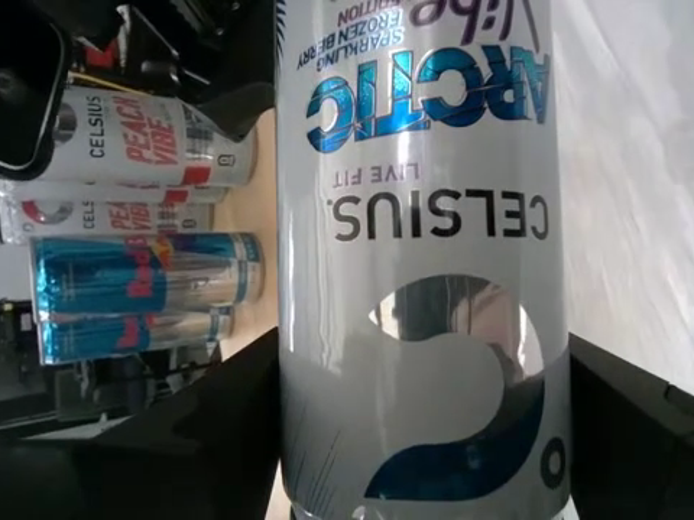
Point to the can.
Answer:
(422,260)

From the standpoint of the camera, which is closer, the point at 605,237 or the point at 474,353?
the point at 474,353

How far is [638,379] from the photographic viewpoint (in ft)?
0.25

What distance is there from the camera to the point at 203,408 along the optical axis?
0.221 feet

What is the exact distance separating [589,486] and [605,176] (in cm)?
23.1

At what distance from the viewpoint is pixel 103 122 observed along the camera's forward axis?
271 mm

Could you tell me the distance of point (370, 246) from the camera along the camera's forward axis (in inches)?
2.43

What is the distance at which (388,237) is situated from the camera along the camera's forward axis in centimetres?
6.1

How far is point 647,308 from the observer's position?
0.807ft

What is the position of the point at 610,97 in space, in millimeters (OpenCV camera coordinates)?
(150, -92, 260)

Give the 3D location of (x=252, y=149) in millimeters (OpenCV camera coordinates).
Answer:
(-64, -75, 321)

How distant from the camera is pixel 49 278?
0.26 meters

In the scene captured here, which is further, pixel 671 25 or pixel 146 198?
pixel 146 198

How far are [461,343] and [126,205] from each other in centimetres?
36.8

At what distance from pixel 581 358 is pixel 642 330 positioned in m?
0.20

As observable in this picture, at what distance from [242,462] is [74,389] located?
3032 millimetres

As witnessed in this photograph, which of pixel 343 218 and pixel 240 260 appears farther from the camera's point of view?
pixel 240 260

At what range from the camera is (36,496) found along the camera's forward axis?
0.120ft
